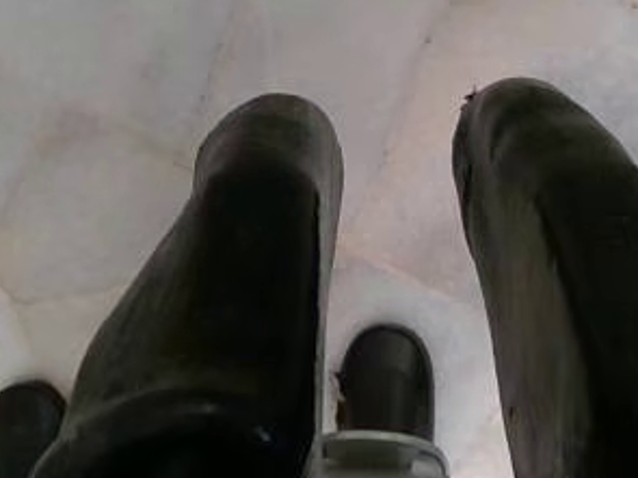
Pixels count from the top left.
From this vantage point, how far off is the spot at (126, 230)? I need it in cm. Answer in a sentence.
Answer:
The spot at (126, 230) lies at roughly 68.7 centimetres from the camera.
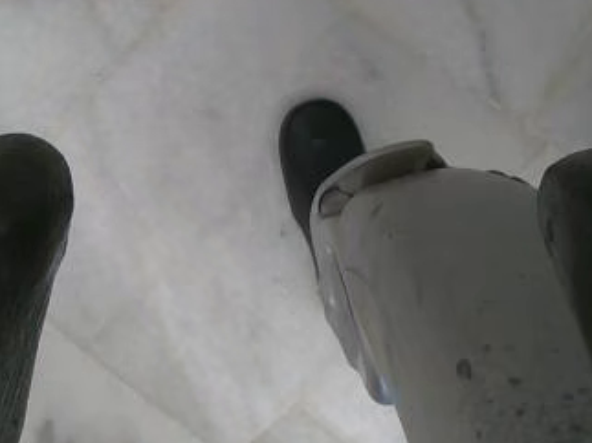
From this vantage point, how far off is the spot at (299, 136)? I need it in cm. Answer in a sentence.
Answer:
The spot at (299, 136) lies at roughly 59.8 centimetres from the camera.
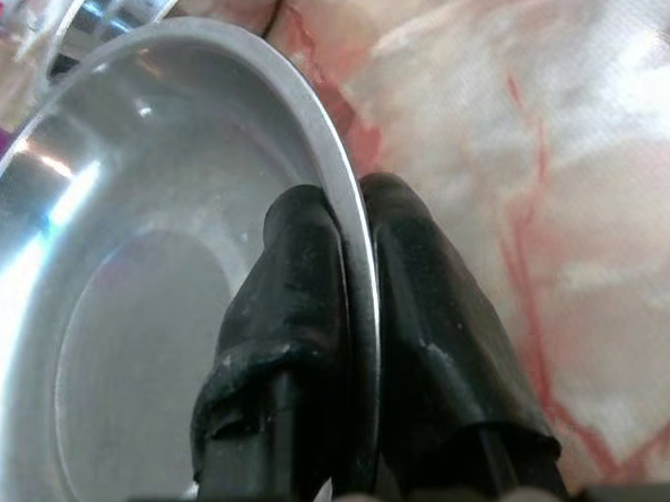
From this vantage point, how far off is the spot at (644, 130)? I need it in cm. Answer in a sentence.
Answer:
The spot at (644, 130) lies at roughly 10.6 centimetres from the camera.
